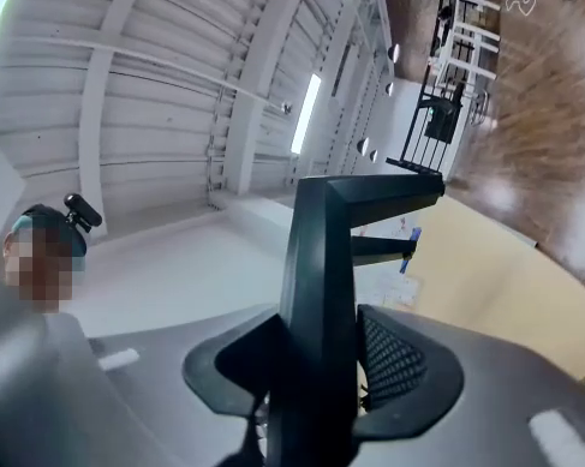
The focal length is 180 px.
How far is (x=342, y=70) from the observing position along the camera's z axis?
2810 millimetres

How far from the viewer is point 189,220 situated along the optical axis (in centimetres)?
177.4

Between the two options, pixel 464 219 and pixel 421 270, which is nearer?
pixel 464 219

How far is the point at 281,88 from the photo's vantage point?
92.33 inches

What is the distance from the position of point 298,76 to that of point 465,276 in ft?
11.67

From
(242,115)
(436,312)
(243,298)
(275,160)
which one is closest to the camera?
(436,312)

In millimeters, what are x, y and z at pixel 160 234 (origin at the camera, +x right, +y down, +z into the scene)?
(-1238, 31, 1559)

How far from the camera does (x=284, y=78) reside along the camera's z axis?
7.430 feet

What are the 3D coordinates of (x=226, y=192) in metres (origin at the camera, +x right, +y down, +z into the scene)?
(-0.855, -0.509, 2.268)

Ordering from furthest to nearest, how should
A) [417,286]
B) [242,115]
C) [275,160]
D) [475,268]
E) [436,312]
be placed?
[275,160] > [242,115] > [417,286] > [436,312] > [475,268]

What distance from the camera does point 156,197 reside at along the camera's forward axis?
5.593 feet

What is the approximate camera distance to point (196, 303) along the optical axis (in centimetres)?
110.4

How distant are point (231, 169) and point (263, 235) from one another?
98.6 cm

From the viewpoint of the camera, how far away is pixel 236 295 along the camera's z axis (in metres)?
1.24

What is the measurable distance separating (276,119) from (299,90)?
0.78m

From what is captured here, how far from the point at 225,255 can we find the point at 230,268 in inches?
7.17

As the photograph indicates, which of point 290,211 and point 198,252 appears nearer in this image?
point 198,252

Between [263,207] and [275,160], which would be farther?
[275,160]

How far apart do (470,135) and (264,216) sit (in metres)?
3.28

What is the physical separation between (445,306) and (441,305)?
16 mm

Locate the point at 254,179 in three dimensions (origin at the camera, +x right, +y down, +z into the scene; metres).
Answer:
(-0.639, -0.867, 2.876)

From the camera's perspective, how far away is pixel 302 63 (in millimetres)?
2344

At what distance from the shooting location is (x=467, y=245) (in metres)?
0.30
